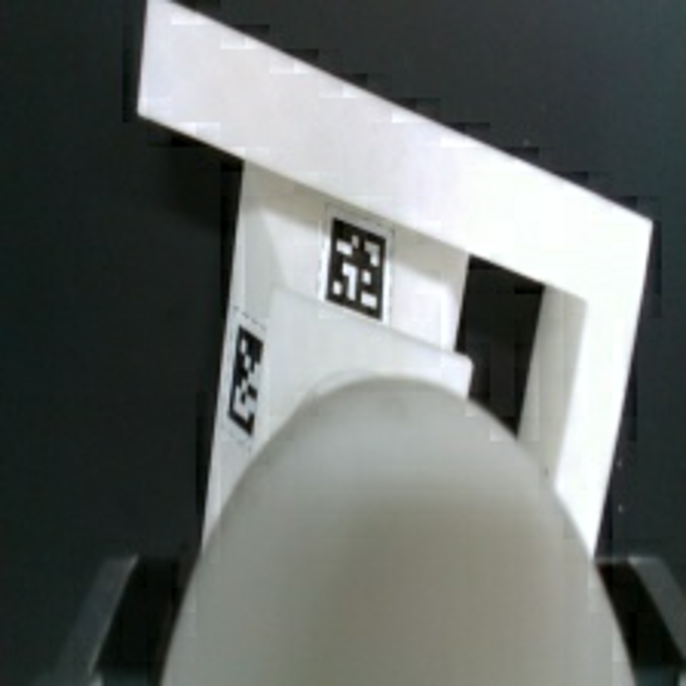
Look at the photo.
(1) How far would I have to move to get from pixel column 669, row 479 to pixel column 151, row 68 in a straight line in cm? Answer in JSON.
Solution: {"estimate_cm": 22.6}
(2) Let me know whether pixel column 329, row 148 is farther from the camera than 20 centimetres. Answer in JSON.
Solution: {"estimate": false}
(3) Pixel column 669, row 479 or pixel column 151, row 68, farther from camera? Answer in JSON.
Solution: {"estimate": "pixel column 669, row 479"}
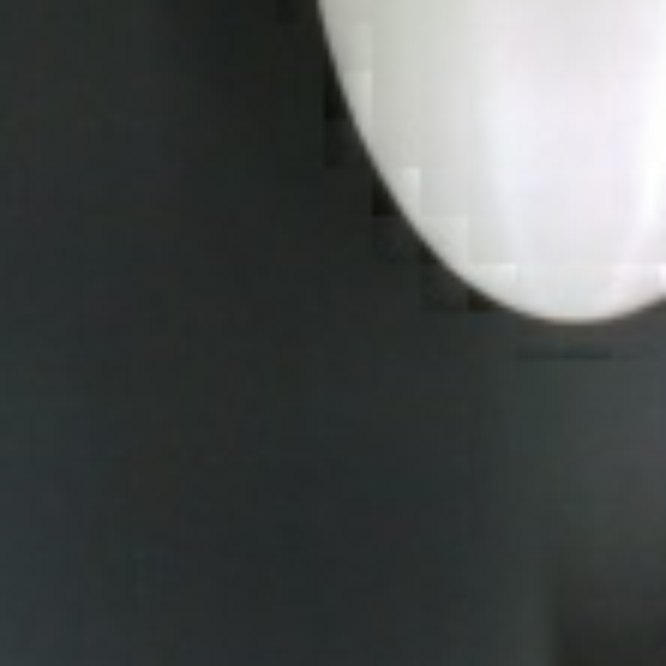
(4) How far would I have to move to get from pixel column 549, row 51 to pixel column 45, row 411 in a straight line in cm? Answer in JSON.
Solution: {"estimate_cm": 9.1}
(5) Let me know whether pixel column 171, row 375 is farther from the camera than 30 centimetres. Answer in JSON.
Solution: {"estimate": false}
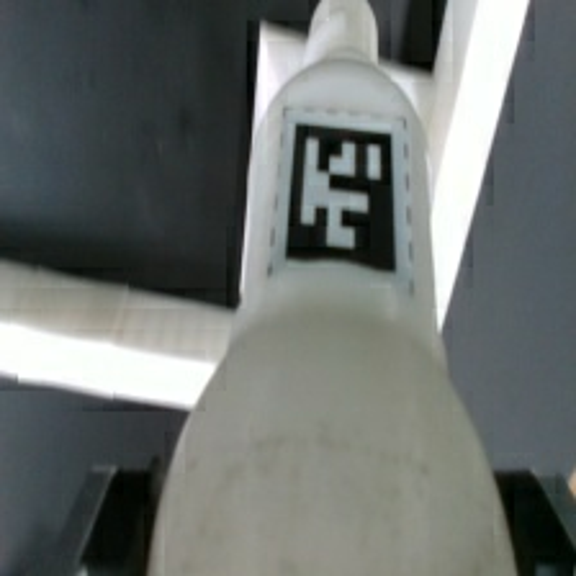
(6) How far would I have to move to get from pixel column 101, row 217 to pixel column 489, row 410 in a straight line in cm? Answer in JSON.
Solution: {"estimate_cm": 25.6}
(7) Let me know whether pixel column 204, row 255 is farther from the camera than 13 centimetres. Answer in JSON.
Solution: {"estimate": true}
